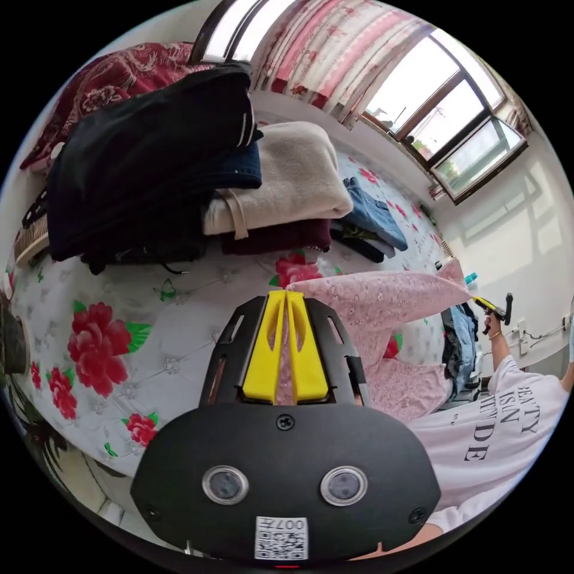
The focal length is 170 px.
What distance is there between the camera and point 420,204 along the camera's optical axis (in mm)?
1536

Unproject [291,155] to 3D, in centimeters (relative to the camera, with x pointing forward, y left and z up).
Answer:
(26.0, -0.6, 26.2)

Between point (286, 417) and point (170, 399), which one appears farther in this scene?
point (170, 399)

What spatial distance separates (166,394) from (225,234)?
0.338m

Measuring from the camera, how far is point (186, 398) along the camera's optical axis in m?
0.245

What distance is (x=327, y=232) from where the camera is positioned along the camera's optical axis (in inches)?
13.54

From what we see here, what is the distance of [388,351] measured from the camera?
467 millimetres

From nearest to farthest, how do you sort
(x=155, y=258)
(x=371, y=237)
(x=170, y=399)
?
1. (x=170, y=399)
2. (x=155, y=258)
3. (x=371, y=237)

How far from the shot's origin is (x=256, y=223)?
0.921 ft

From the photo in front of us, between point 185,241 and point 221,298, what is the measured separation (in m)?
0.140

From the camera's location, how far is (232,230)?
0.282 meters

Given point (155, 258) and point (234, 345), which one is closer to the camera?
point (234, 345)

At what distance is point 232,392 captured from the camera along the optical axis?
59 mm

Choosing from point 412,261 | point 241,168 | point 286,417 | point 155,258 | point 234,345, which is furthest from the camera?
point 412,261

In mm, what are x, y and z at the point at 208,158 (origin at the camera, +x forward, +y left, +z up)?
(144, 92, 153)

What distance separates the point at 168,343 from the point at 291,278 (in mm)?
319

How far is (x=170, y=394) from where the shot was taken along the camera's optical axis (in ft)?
0.769

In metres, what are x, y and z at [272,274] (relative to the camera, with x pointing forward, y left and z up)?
(0.413, 0.039, 0.043)

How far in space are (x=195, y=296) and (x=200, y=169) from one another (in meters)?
0.248

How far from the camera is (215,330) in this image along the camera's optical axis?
1.035 ft

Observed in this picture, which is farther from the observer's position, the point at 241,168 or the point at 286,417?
the point at 241,168

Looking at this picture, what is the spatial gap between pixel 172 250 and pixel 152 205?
0.145 metres

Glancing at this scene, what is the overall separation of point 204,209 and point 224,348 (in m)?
0.268
